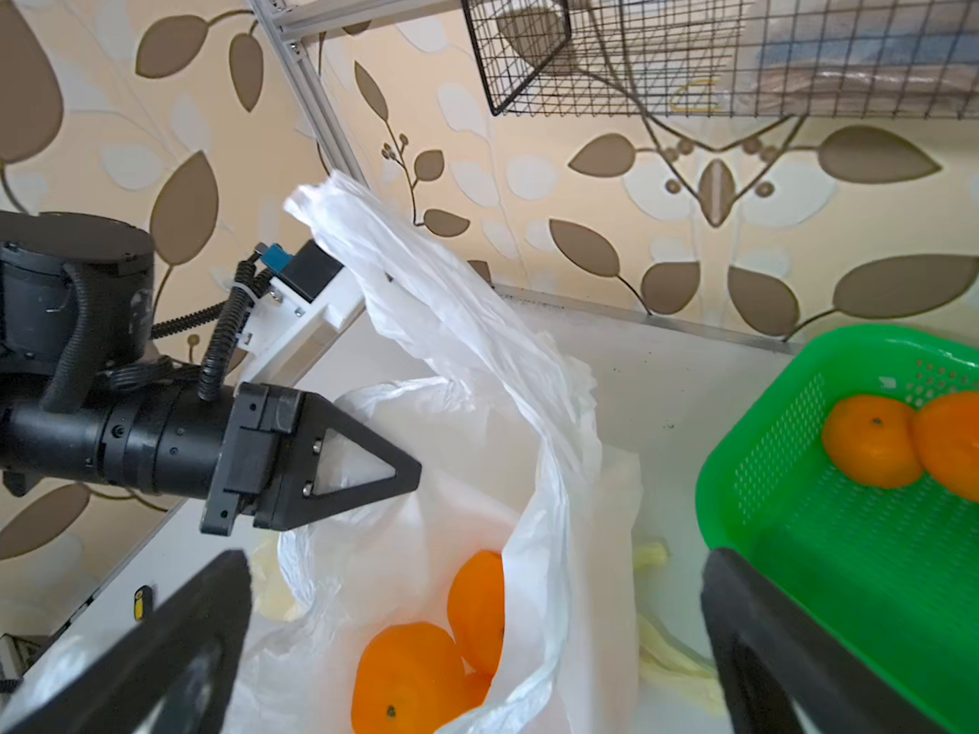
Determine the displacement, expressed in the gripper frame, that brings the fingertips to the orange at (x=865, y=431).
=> 13.0 in to the right; 6.7 in down; 9.9 in forward.
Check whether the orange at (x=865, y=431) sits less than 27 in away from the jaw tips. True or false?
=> True.
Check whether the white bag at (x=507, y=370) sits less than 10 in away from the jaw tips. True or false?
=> True.
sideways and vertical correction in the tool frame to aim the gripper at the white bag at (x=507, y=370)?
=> 0.6 in to the right; 1.2 in down.
